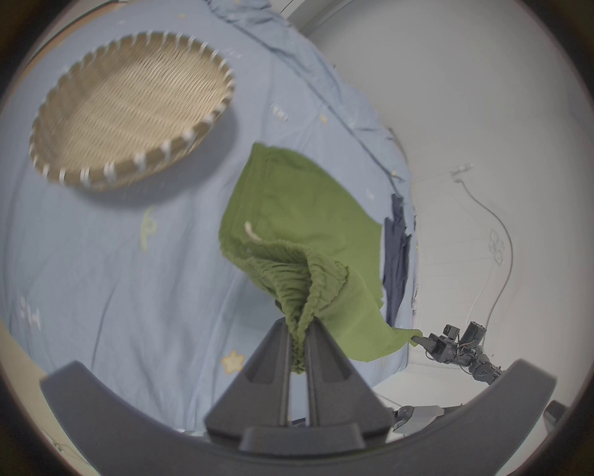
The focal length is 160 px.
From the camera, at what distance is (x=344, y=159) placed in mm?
467

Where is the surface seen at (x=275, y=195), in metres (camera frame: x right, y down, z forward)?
(-0.036, -0.073, 0.264)

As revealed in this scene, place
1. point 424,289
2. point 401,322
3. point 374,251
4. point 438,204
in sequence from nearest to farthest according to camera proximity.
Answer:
point 374,251 < point 401,322 < point 424,289 < point 438,204

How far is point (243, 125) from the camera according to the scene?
24.9 cm

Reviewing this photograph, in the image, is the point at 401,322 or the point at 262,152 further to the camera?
the point at 401,322

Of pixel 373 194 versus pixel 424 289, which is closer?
pixel 373 194

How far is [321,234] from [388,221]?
47.2cm

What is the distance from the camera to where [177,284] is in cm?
16.4

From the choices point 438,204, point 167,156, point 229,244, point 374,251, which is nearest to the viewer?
point 167,156

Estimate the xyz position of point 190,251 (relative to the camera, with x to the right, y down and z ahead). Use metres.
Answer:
(-0.135, 0.017, 0.181)

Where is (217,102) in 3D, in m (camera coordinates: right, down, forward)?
(-0.121, -0.207, 0.182)

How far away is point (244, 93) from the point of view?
0.255m

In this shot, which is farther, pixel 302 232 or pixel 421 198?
pixel 421 198

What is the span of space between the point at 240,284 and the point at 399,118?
186.6 cm

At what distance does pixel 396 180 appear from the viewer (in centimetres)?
77.3

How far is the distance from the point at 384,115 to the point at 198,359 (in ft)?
6.389

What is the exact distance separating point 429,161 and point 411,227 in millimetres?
848

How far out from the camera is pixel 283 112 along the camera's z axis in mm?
321

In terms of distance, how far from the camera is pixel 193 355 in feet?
0.512

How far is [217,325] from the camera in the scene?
0.186 metres

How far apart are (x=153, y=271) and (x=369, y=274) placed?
0.504 metres

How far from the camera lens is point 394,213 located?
0.709m

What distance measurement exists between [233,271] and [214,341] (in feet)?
0.330
